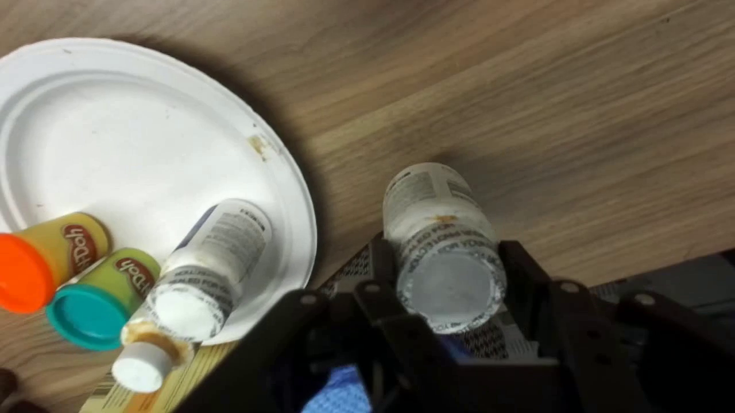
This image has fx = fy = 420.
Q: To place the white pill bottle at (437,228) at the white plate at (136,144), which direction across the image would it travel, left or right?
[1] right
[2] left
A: 2
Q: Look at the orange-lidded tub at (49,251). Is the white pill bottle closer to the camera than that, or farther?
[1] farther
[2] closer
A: 2
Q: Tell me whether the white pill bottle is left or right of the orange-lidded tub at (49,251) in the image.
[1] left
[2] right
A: 2
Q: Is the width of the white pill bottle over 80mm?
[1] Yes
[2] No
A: 2
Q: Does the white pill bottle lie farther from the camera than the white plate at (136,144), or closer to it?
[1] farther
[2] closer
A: 2
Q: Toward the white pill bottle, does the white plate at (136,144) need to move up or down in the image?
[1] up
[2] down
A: 2
